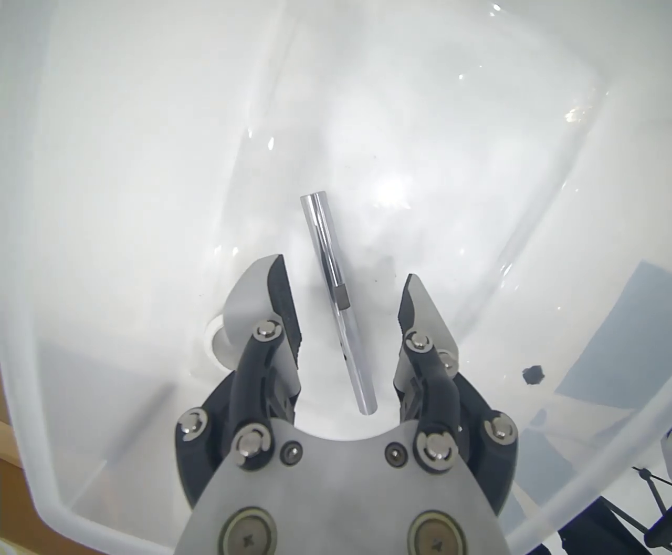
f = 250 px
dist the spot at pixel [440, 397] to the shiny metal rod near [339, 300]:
3.3 inches
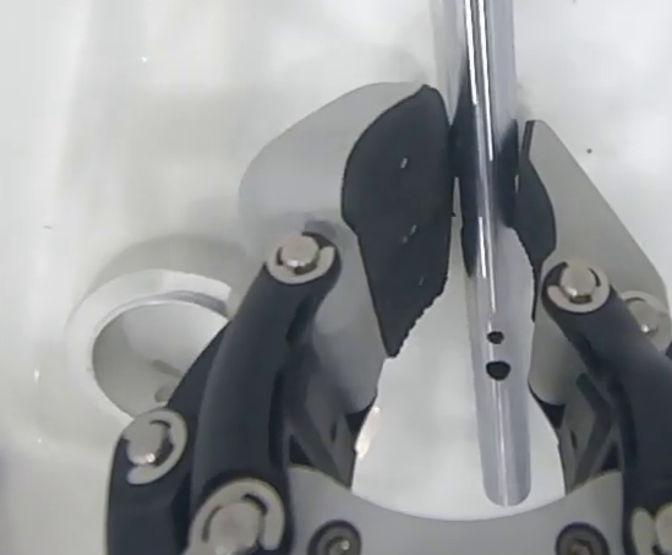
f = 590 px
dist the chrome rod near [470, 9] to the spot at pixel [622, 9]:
1.4 inches
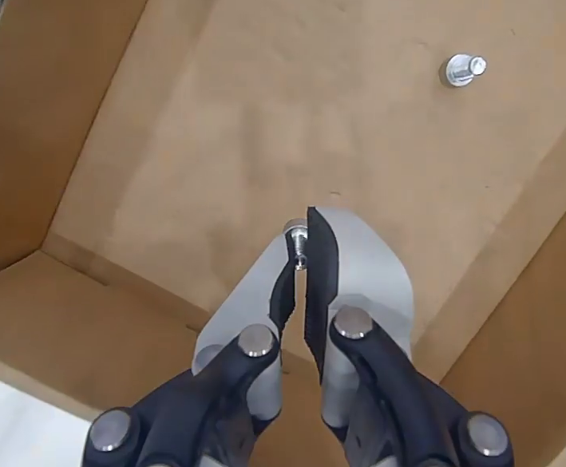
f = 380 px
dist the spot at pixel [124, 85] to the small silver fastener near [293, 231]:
3.9 inches
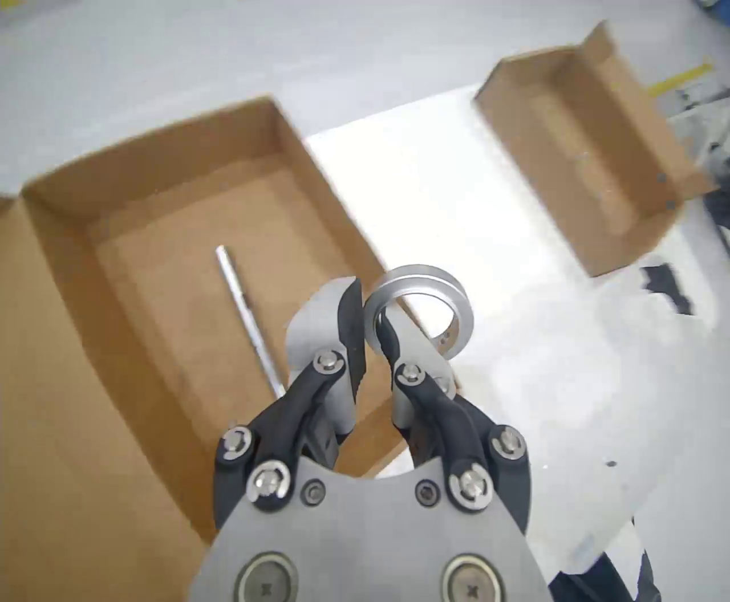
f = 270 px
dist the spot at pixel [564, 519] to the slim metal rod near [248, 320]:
17.3 inches
